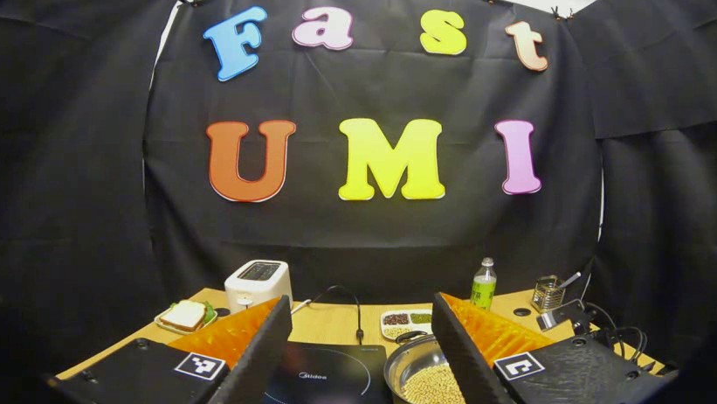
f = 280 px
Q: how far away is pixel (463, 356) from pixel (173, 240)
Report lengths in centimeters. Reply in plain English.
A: Roughly 100.4 cm.
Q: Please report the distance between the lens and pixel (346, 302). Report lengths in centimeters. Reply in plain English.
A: I'd say 85.7 cm.
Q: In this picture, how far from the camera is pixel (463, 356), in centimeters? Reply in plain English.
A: Estimated at 9.2 cm.
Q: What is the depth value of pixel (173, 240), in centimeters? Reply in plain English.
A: 81.7 cm from the camera.
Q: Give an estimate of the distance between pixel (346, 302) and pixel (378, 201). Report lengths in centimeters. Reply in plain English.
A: 38.6 cm
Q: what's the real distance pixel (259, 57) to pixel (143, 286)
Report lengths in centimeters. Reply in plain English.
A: About 99.2 cm apart.
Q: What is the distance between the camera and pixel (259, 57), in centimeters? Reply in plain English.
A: Approximately 82.2 cm.
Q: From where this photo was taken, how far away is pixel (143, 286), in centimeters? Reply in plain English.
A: Close to 69.0 cm.
